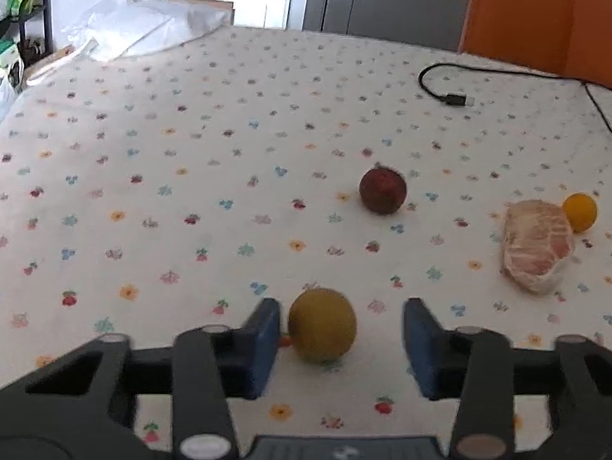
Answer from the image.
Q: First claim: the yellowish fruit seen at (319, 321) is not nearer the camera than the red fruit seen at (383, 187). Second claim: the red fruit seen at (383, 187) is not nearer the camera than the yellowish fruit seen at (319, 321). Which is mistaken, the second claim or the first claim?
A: The first claim
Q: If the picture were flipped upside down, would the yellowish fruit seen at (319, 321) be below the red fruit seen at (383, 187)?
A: No
